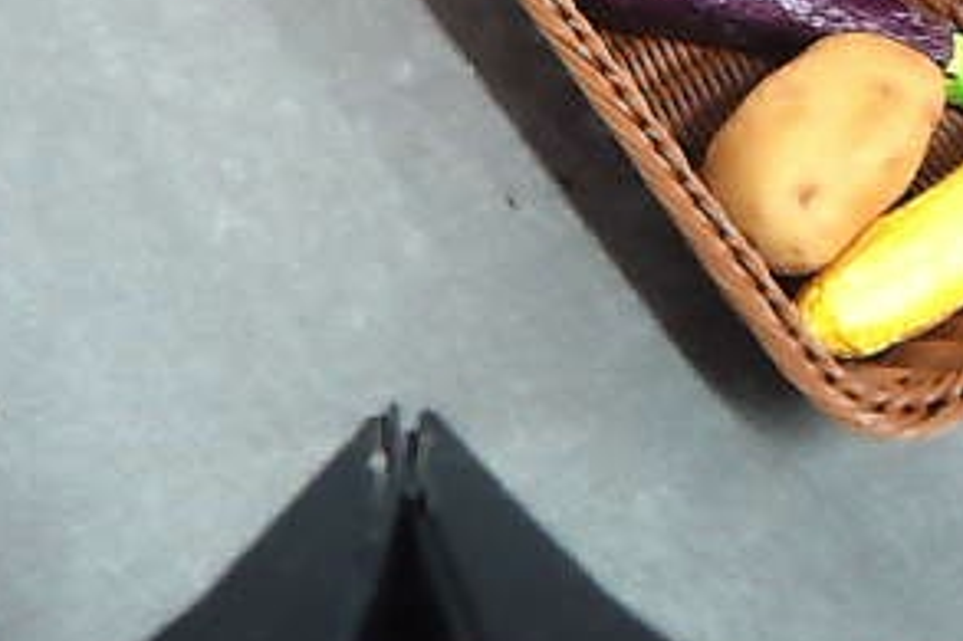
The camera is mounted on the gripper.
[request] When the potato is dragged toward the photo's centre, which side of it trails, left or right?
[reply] right
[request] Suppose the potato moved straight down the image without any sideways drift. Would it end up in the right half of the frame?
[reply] yes
